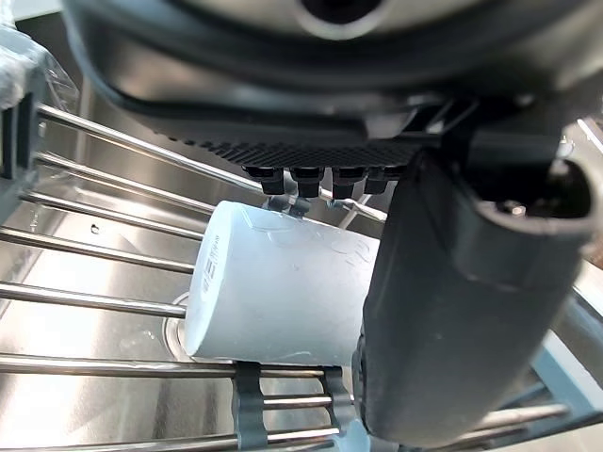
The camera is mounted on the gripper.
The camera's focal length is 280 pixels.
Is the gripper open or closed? It is open.
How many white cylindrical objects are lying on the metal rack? There is one white cylindrical object on the rack.
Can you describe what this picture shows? A dark gripper is positioned over a white cup-like object lying on its side on a metal rack above a stainless steel sink.
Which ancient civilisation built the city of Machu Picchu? Machu Picchu was built by the Inca civilisation.
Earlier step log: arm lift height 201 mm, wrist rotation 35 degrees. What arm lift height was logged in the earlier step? The logged arm lift height was 201 mm.
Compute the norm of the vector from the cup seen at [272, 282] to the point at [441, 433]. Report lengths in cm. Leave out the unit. 6.8
